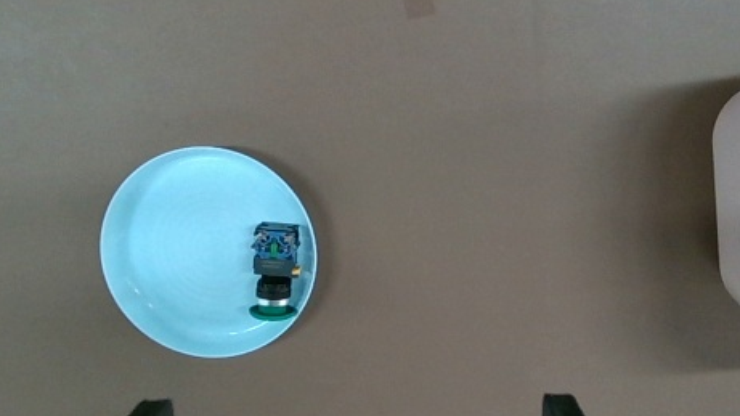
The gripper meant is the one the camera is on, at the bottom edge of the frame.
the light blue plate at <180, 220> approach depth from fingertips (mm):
375
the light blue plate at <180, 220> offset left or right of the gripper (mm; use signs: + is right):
-182
